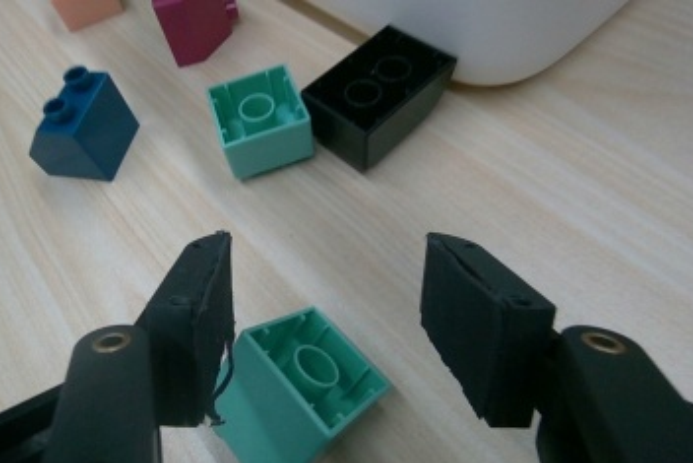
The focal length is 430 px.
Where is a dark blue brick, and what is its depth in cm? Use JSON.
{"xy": [87, 131], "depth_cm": 15.6}
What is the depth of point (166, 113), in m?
0.19
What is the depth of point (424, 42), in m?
0.15
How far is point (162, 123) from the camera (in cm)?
18.7
